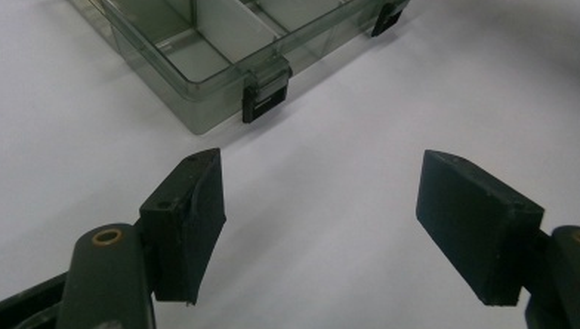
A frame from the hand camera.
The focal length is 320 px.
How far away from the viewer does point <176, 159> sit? Approx. 15.2 centimeters.
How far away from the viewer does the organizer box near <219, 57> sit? Approx. 18.6 centimeters.
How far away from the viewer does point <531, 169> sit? Approx. 19.8 centimeters.
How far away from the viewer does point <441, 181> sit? Approx. 9.0 centimeters.
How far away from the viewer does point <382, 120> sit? Approx. 19.1 centimeters.
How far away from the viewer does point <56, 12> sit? Approx. 17.7 centimeters.
